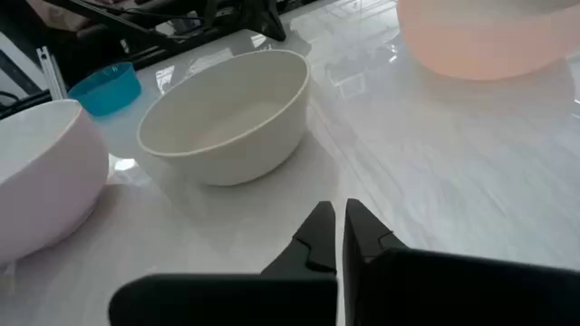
1. how far away is point (76,147) from the camera in this shot
Give it in centimeters. Reply in plain English.
Roughly 26.0 cm from the viewpoint.
2. Of point (352,81) and point (444,215), which one is farther from the camera? Reply in plain English.
Point (352,81) sits farther back.
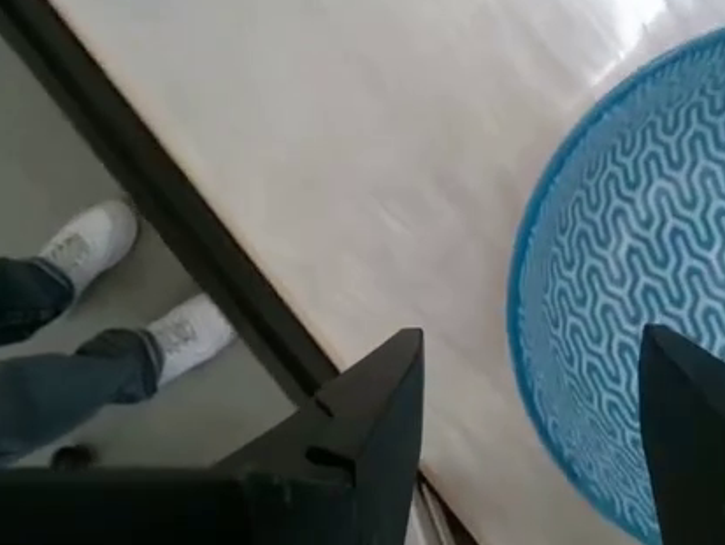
3. how far away is point (659,313) from the camera in this shot
Give it in centimeters. Reply in plain English.
Roughly 15.7 cm from the viewpoint.
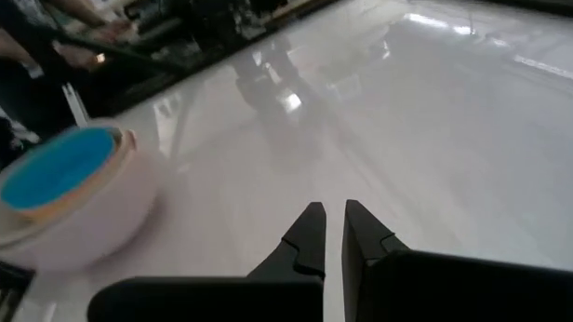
4. how far away is point (223,96) from the camera in this shot
Give it in centimeters. Reply in plain English.
Roughly 51.5 cm from the viewpoint.
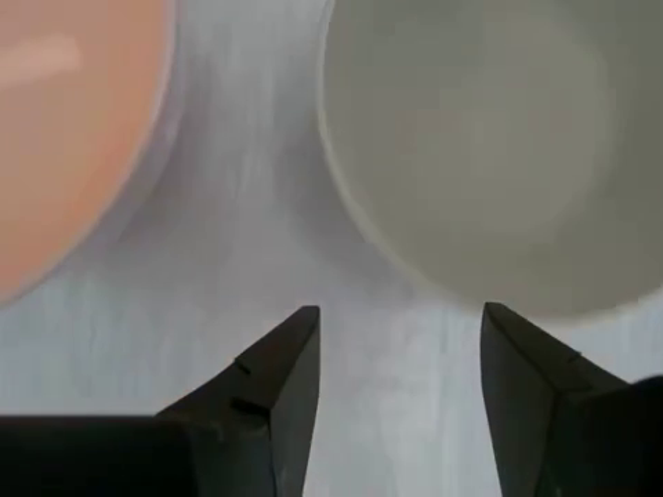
5. how far away is point (314,156) from the camera in this shot
Give it in centimeters. Reply in plain English.
Roughly 21.4 cm from the viewpoint.
